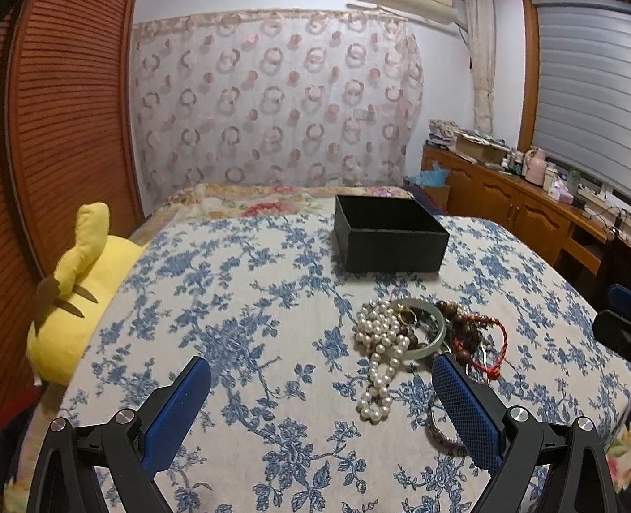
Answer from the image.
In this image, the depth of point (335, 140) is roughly 2.1 m.
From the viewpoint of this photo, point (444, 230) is 0.3 m away.
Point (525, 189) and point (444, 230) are 1.4 m apart.
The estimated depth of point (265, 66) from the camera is 1.7 m.
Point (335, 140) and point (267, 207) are 1.1 m apart.
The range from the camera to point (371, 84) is 1.9 m.
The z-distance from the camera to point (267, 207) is 1.3 m.
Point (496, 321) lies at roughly 0.2 m from the camera.
